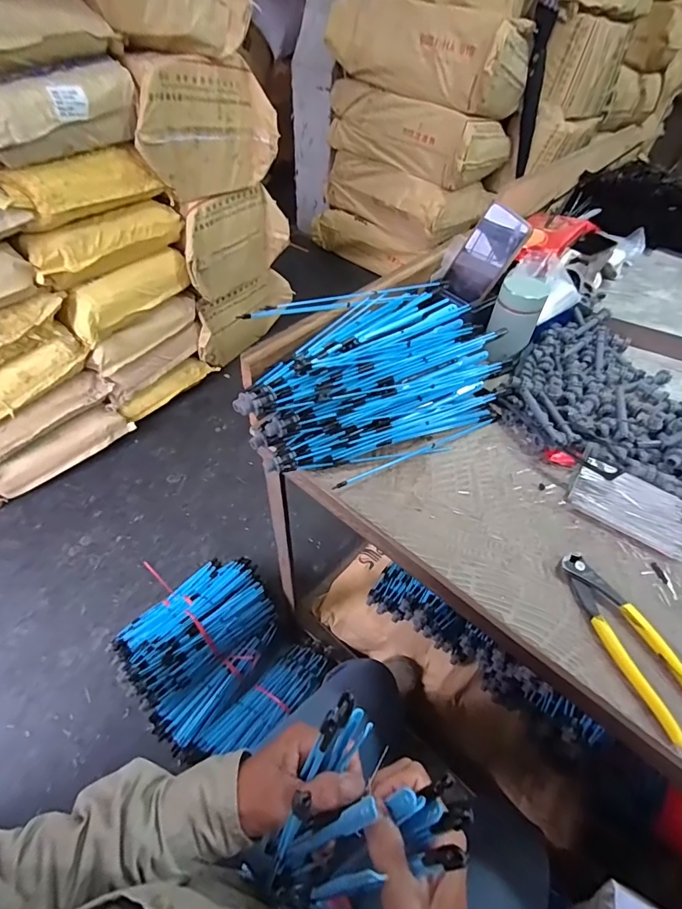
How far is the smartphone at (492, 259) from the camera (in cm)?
66.8
